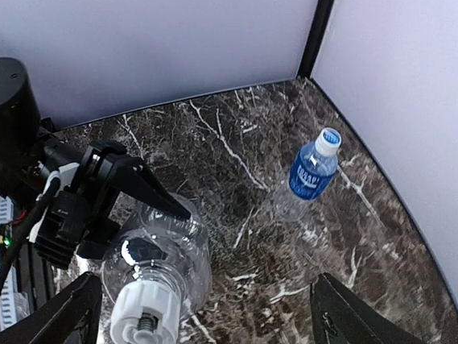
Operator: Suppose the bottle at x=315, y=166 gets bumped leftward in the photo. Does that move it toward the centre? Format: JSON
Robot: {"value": "yes"}
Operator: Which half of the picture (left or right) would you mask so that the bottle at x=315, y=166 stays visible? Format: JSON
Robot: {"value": "left"}
